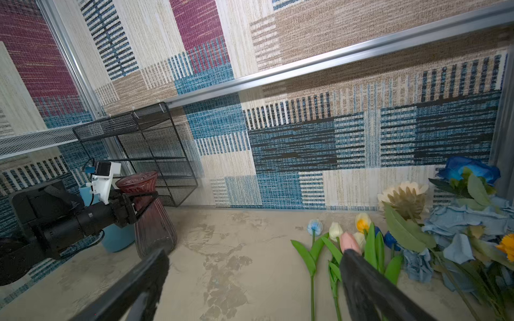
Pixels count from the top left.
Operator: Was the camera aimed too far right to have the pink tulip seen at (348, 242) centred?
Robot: no
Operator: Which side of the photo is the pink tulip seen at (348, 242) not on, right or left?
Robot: left
